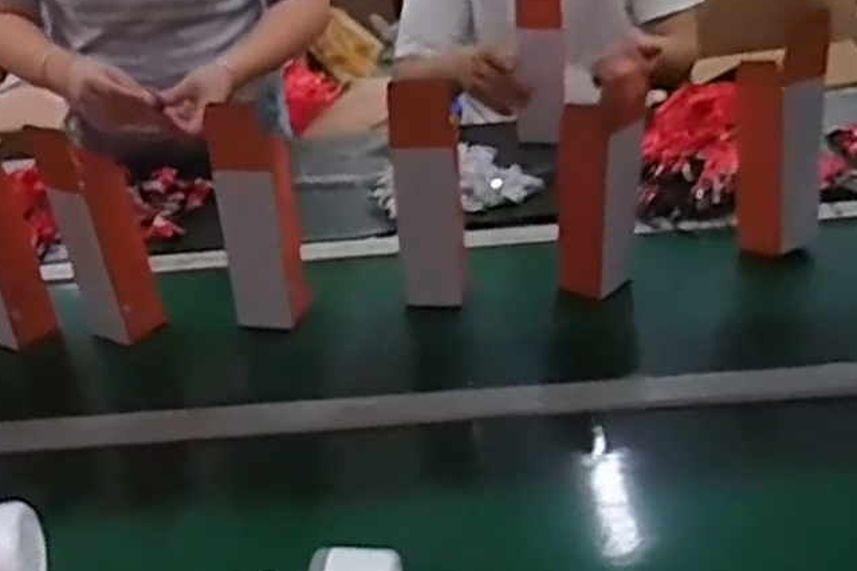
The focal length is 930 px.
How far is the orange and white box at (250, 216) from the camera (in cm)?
95.2
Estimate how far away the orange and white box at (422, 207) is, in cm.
96.6
